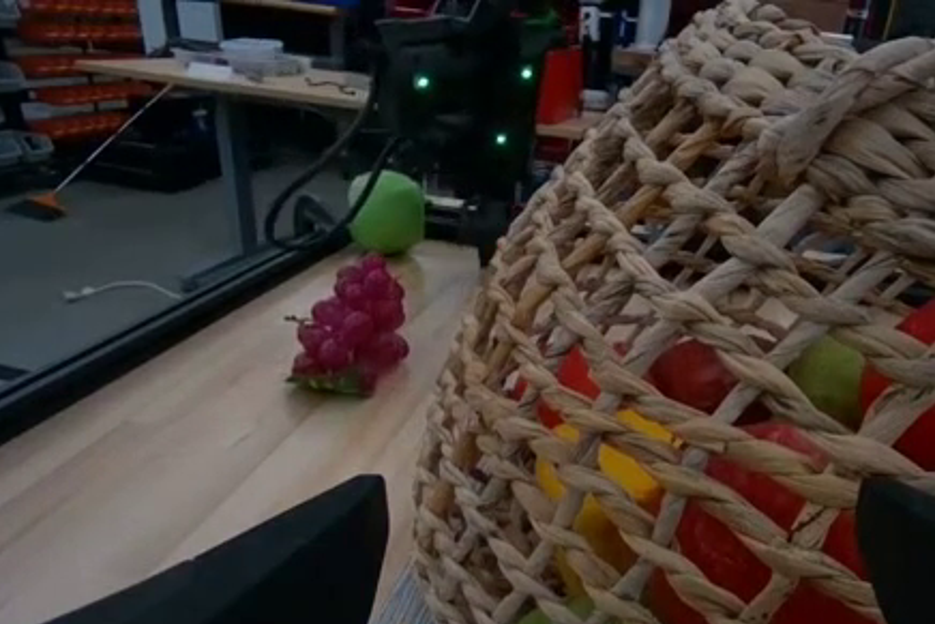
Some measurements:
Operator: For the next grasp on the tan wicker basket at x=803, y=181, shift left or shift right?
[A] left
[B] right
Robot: B
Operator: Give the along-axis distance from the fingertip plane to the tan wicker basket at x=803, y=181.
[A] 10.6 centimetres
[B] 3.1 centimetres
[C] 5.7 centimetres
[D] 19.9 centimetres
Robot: C
